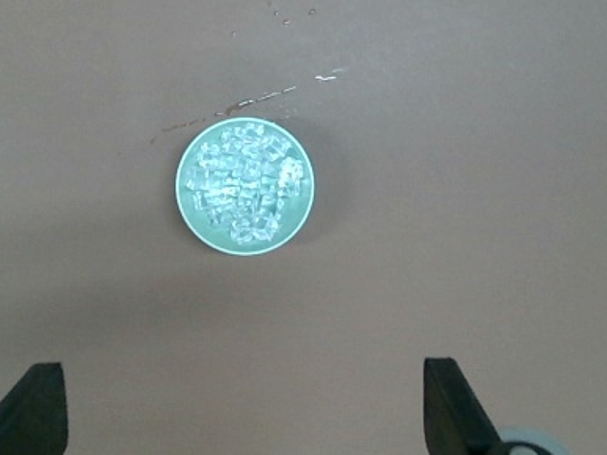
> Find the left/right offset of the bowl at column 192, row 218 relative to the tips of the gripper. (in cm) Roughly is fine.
left: 8 cm
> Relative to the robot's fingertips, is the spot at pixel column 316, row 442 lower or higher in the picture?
lower
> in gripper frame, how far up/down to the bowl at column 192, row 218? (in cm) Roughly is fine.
down: 6 cm
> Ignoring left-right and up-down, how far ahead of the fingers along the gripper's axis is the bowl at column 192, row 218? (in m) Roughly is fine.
0.43 m
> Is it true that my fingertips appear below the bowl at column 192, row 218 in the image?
yes
